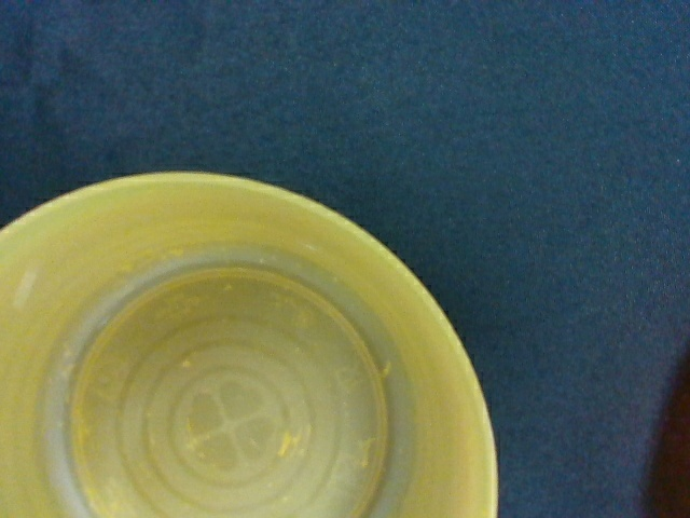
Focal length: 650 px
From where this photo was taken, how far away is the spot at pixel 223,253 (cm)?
17 cm

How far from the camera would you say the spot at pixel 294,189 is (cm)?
19 cm

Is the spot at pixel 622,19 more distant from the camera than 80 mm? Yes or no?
yes

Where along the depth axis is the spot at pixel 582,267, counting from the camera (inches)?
7 in

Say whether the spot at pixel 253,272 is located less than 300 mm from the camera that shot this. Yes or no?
yes

